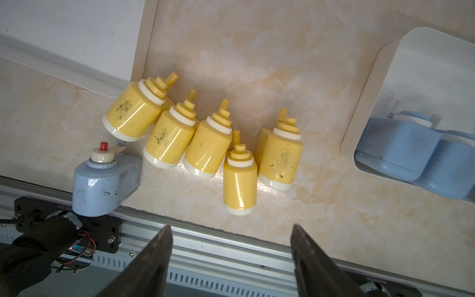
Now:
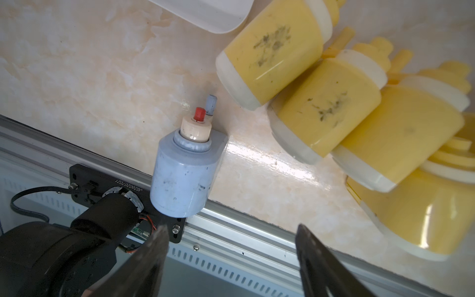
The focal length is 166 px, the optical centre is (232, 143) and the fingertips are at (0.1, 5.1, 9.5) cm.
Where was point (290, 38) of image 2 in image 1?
[131, 105]
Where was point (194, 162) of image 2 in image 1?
[97, 176]
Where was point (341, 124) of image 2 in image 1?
[169, 145]
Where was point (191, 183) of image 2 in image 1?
[96, 190]
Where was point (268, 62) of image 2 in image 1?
[124, 117]
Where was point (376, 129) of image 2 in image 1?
[193, 145]
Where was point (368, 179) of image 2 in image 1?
[198, 175]
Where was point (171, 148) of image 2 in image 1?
[83, 169]
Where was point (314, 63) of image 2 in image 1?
[158, 114]
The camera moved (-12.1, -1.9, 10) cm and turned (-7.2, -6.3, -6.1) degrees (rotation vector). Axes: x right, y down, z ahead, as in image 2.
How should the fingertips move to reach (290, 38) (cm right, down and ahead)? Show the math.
Match in image 1: (131, 105)
Lens distortion: small
Without the rotation = (131, 105) rotated by (7.2, 6.3, 6.1) degrees = (157, 76)
Parallax in x = 157 - 290 = -133 px
Pixels from centre = 157 - 232 = -75 px
Depth = (focal length * move right - pixels from centre * move ahead) / parallax = (166 * (-12.1) - (-75) * 10) / (-133) = (-2008.6 - (-750)) / (-133) = -1258.6 / (-133) = 9.5 cm
Right of the camera ~ 3.3 cm
Down from the camera ~ -5.6 cm
Offset = (right, down, depth) - fingertips = (3.3, -5.6, 9.5) - (0.1, 5.1, 9.5) = (3.2, -10.7, 0.0) cm
Between the fingers? no
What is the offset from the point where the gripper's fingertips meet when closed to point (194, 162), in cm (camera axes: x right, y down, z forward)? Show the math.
Match in image 1: (97, 176)
Lens distortion: small
Without the rotation = (97, 176) rotated by (7.2, 6.3, 6.1) degrees = (125, 141)
Parallax in x = 125 - 194 = -69 px
Pixels from centre = 125 - 232 = -107 px
Depth = (focal length * move right - pixels from centre * move ahead) / parallax = (166 * (-12.1) - (-107) * 10) / (-69) = (-2008.6 - (-1070)) / (-69) = -938.6 / (-69) = 13.6 cm
Right of the camera = (x - centre x) * depth / focal length = (194 - 232) * 13.6 / 166 = -3.1 cm
Down from the camera = (y - centre y) * depth / focal length = (162 - 143) * 13.6 / 166 = 1.6 cm
Offset = (right, down, depth) - fingertips = (-3.1, 1.6, 13.6) - (0.1, 5.1, 9.5) = (-3.2, -3.5, 4.1) cm
Between the fingers? no
